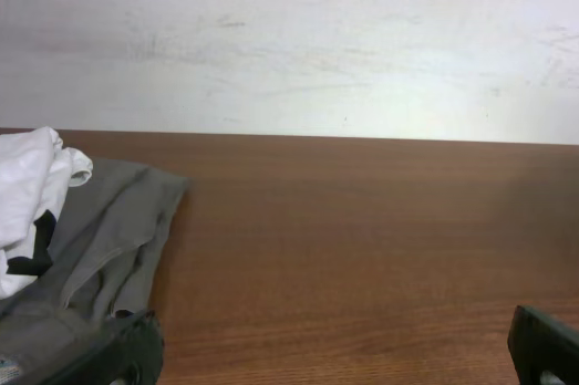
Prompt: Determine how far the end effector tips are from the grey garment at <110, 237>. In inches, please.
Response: 10.8

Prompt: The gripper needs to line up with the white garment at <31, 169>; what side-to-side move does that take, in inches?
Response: 9.7 left

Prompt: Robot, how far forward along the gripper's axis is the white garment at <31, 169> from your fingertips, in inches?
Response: 7.7

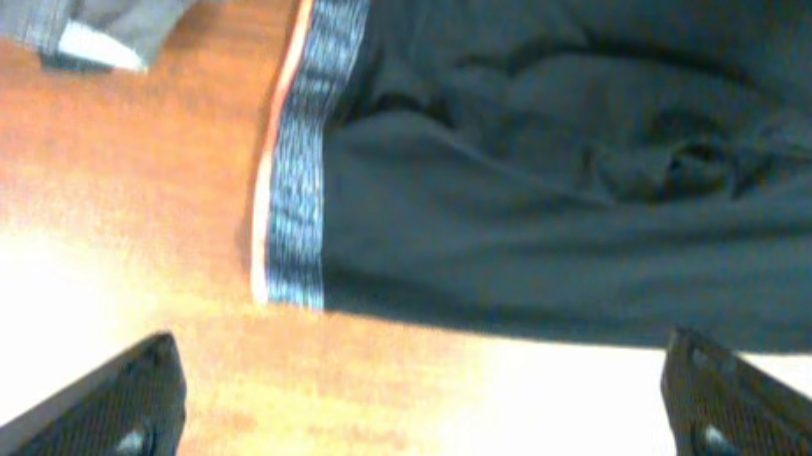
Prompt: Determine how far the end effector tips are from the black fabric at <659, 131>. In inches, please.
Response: 14.0

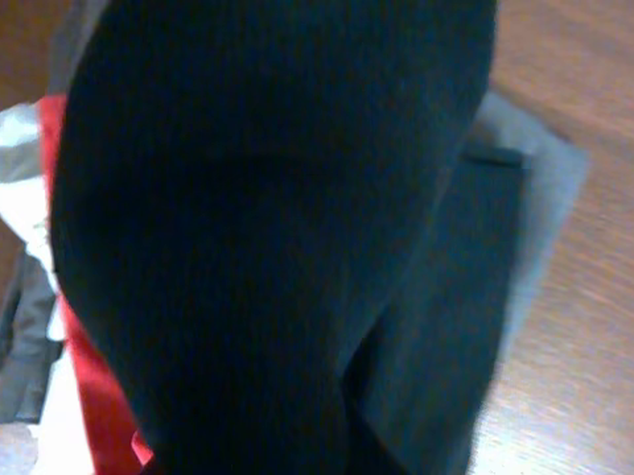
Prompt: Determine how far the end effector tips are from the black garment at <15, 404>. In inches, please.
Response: 8.1

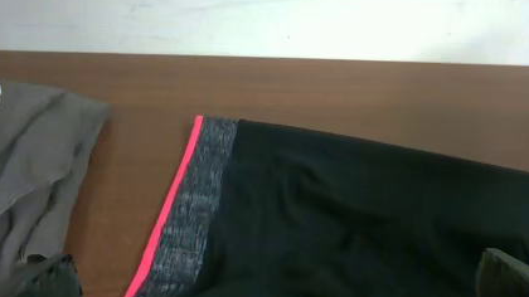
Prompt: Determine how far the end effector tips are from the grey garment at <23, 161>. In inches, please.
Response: 11.1

